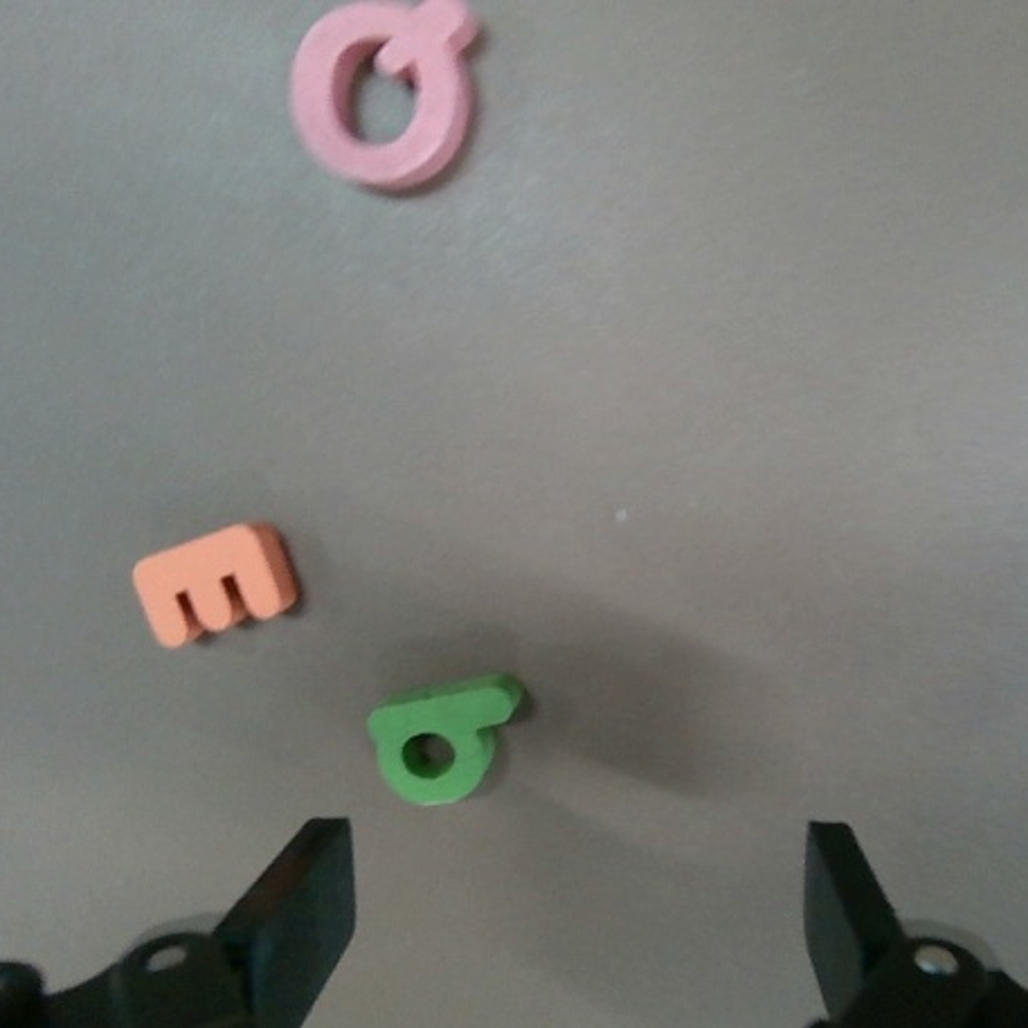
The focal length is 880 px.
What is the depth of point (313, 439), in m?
0.185
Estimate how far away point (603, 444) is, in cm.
17.8
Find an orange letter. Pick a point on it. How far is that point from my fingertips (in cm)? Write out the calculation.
Where the fingertips would meet: pixel (577, 879), depth ≈ 16.4 cm
Orange letter: pixel (217, 581), depth ≈ 18.5 cm
Forward = object depth − fingertip depth = 18.5 − 16.4 = 2.1 cm
Right of the fingertips ≈ -7.8 cm
Down from the fingertips ≈ -5.5 cm
Straight-line distance = √(forward² + right² + down²) = √(2.1² + (-7.8)² + (-5.5)²) = 9.8 cm
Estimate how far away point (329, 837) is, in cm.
14.3
